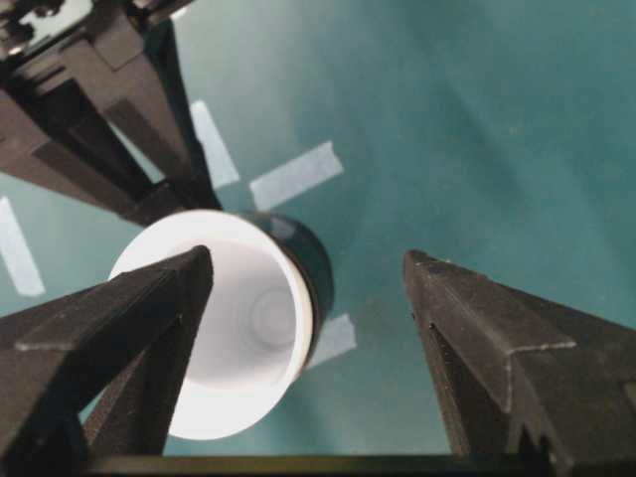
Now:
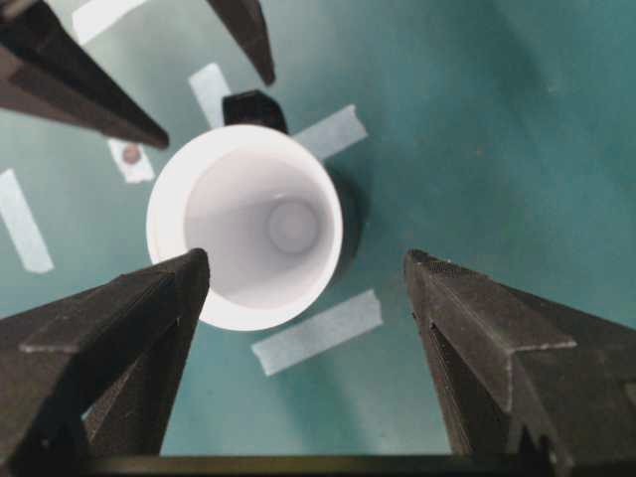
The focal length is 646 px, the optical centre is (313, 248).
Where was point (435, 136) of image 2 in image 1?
[406, 172]
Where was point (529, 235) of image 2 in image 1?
[492, 264]
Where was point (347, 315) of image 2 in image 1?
[323, 338]
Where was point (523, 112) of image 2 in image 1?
[486, 151]
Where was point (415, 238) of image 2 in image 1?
[387, 266]
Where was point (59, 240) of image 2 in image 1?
[51, 266]
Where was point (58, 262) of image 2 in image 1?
[48, 287]
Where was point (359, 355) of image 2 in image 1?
[334, 376]
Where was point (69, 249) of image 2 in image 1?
[60, 275]
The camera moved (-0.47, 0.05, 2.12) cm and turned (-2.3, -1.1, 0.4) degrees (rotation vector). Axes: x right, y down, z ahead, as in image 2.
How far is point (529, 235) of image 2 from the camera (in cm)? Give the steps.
In image 1: (492, 264)
Lens distortion: small
Corrected for the turn = (492, 264) rotated by (2.3, 1.1, -0.4) degrees = (505, 237)
Shift in x = 505 - 529 = -24 px
Pixels from centre = 505 - 313 = 192 px
Depth = (focal length * move right - pixels from centre * move ahead) / shift = (646 * (-0.47) - 192 * 2.12) / (-24) = (-303.62 - 407.04) / (-24) = -710.66 / (-24) = 29.6 cm
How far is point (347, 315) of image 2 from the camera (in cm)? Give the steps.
In image 1: (323, 338)
Lens distortion: small
Corrected for the turn = (323, 338) rotated by (2.3, 1.1, -0.4) degrees = (336, 312)
Shift in x = 336 - 347 = -11 px
Pixels from centre = 336 - 313 = 23 px
Depth = (focal length * move right - pixels from centre * move ahead) / shift = (646 * (-0.47) - 23 * 2.12) / (-11) = (-303.62 - 48.76) / (-11) = -352.38 / (-11) = 32.0 cm
